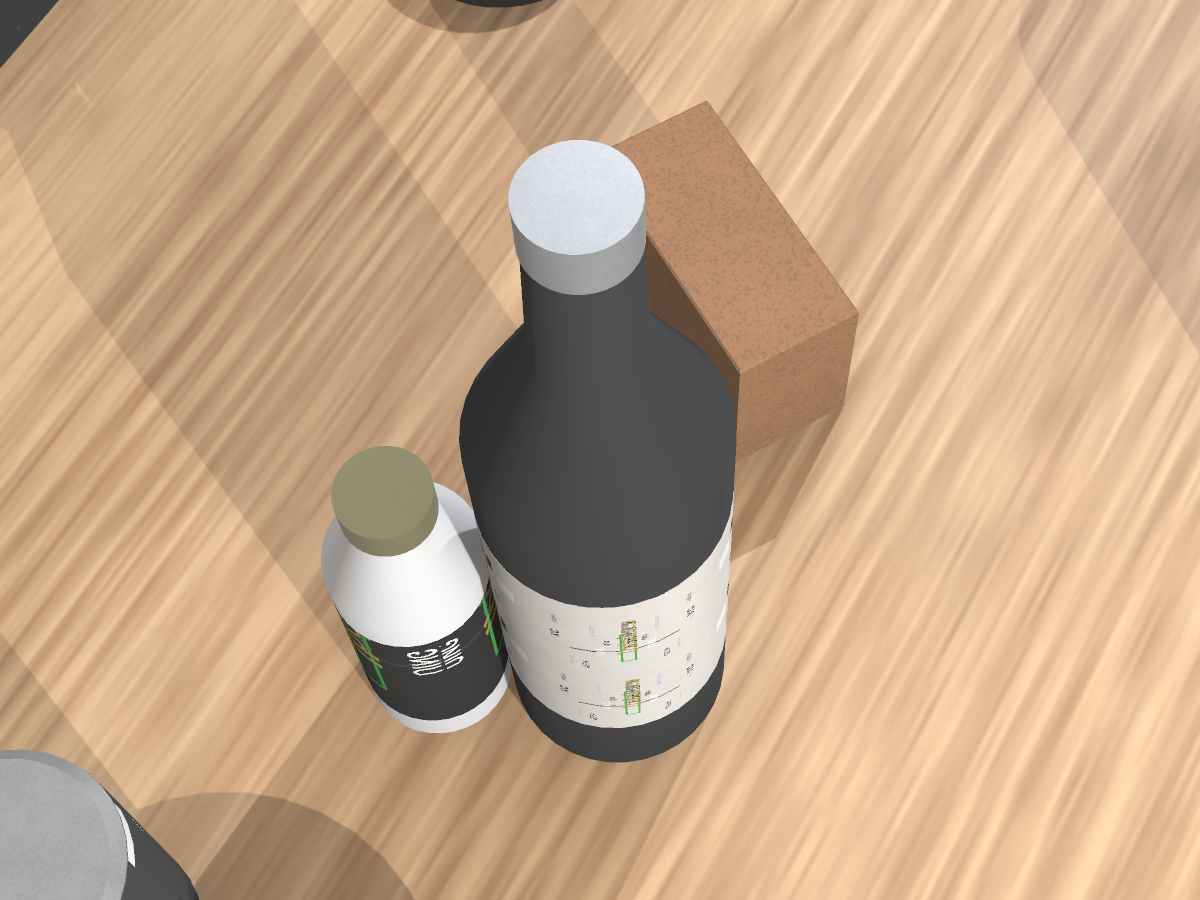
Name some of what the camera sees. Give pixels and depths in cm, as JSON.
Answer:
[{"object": "box", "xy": [740, 278], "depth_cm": 67.5}]

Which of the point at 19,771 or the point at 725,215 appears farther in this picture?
the point at 725,215

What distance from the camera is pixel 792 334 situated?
66.4 cm

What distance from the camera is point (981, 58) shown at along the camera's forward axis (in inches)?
31.53

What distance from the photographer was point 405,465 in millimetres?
562

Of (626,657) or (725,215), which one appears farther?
(725,215)

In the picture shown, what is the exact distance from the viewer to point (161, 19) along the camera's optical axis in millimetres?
827

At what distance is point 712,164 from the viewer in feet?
2.284

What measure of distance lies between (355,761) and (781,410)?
199 mm

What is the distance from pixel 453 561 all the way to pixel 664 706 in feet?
0.314

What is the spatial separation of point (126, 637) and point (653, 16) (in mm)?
340

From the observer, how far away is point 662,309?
28.11 inches

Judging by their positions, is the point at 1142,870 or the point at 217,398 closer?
the point at 1142,870

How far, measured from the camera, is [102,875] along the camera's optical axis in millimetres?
553

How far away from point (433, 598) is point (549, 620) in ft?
0.144

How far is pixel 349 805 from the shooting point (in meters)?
0.672

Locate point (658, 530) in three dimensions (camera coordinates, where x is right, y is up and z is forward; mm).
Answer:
(15, -21, 506)

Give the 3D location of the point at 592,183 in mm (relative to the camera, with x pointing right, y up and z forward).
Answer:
(-2, 59, 422)
